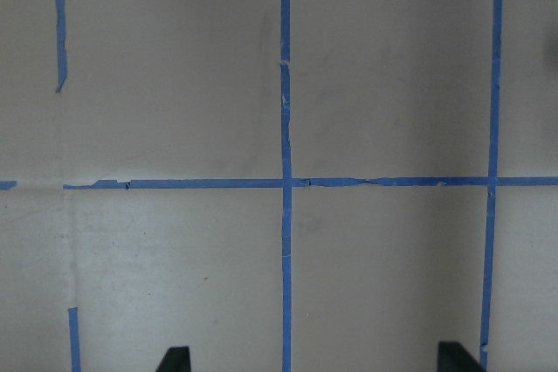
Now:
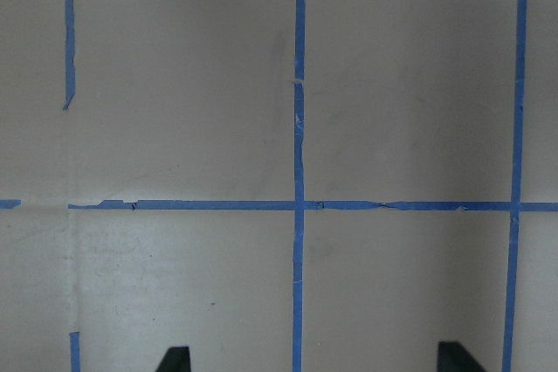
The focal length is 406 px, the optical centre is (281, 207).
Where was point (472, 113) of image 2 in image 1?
[451, 92]
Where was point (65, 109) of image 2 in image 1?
[57, 92]
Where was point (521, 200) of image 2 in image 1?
[498, 175]
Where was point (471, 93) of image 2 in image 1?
[449, 73]
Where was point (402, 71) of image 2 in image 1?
[383, 52]
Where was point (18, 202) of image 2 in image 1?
[14, 183]
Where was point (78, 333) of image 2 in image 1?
[76, 308]
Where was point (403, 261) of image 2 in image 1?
[386, 235]
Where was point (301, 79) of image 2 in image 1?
[287, 61]
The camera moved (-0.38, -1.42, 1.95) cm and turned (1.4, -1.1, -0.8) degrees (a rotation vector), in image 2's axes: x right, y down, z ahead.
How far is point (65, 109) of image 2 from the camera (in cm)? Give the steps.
Match in image 1: (57, 92)
Lens distortion: small
Corrected for the turn = (57, 92) rotated by (-1.4, 1.1, 0.8) degrees = (70, 101)
Disparity in y = 101 − 109 = -8 px, too small to triangulate
Estimated depth ≈ 43.2 cm
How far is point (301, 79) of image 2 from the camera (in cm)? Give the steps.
Match in image 1: (287, 61)
Lens distortion: small
Corrected for the turn = (287, 61) rotated by (-1.4, 1.1, 0.8) degrees = (297, 72)
Disparity in y = 72 − 79 = -7 px, too small to triangulate
Estimated depth ≈ 43.4 cm
